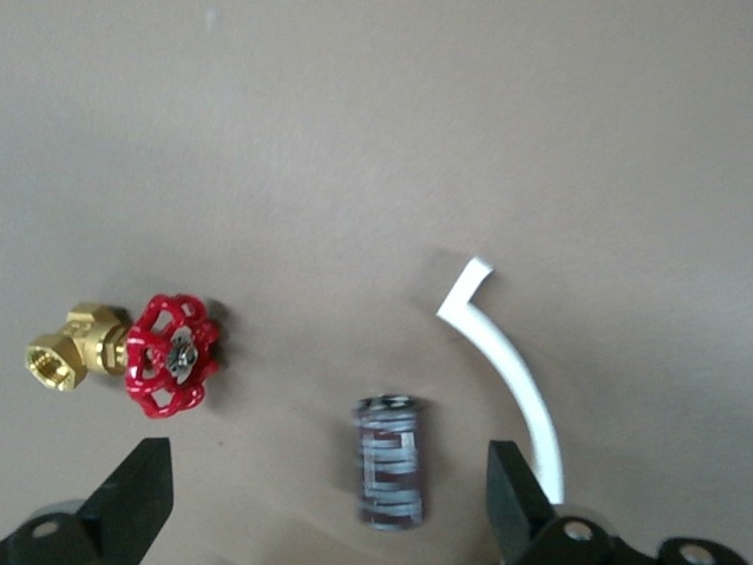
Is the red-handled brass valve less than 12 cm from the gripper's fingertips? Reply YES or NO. YES
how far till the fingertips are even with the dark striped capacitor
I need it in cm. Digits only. 4.2
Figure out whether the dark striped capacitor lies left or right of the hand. right
